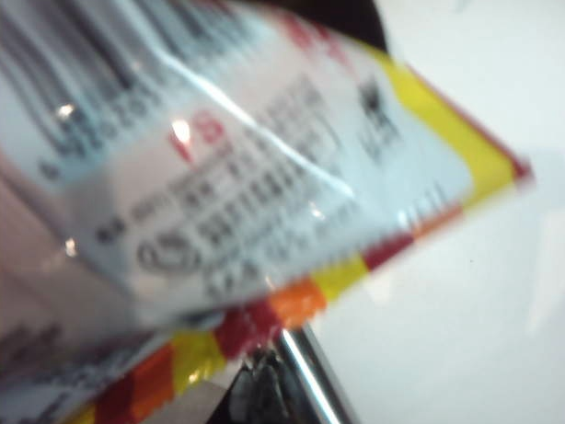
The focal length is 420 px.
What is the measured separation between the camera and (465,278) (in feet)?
0.561

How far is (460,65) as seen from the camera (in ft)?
0.500

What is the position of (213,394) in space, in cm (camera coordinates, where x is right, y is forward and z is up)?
(-2.8, 17.2, -7.4)

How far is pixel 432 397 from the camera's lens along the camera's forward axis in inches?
7.17

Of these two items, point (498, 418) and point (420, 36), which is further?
point (498, 418)

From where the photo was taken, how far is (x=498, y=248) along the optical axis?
169 mm

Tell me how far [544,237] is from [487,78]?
6.9 cm

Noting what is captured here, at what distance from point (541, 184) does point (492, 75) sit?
48 mm

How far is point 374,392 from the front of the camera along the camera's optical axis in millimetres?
179

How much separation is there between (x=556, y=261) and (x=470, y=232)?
0.041 m

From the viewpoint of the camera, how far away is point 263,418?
0.079 metres

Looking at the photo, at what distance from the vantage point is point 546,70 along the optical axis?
155 millimetres

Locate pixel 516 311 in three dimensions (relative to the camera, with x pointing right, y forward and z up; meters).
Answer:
(0.099, 0.176, -0.042)

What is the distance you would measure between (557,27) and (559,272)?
0.097 m

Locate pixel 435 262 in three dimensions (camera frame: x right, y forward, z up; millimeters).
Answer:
(62, 169, -21)

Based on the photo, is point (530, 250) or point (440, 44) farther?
point (530, 250)

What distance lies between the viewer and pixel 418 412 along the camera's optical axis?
183 mm

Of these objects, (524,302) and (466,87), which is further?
(524,302)

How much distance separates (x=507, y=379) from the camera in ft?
0.601

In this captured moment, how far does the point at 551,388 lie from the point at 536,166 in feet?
0.337

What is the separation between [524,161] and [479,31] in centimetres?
5.2
